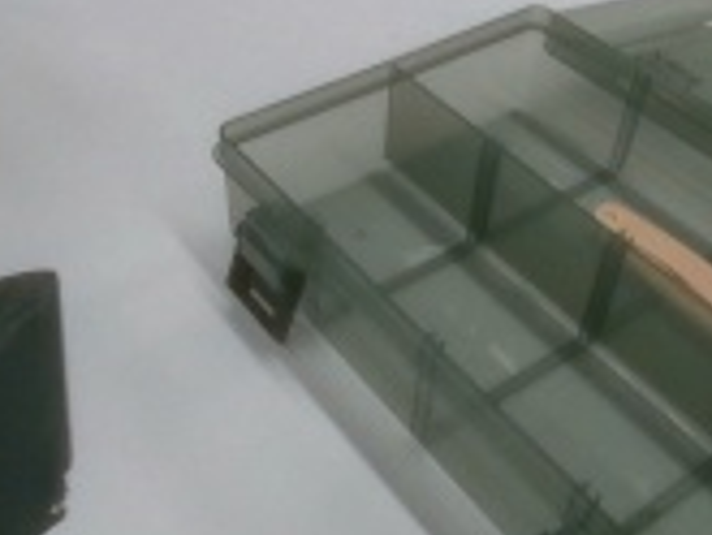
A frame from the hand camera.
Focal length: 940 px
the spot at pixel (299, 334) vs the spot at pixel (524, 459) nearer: The spot at pixel (524, 459)
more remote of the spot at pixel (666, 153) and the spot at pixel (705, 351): The spot at pixel (666, 153)
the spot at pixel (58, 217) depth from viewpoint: 30.1 cm
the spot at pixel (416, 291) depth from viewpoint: 28.3 cm
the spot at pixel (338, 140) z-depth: 30.0 cm
